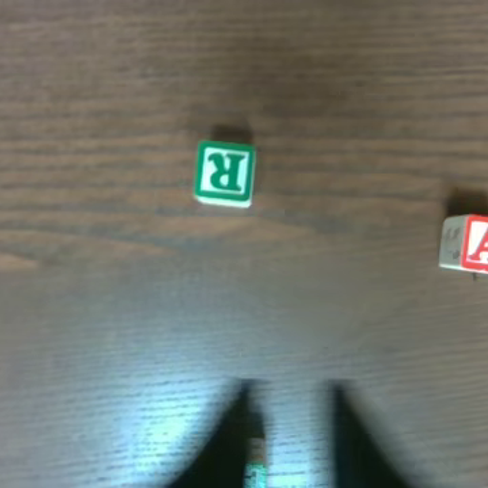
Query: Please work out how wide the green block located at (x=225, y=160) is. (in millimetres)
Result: About 29 millimetres.
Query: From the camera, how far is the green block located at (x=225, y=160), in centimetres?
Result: About 22.9 centimetres.
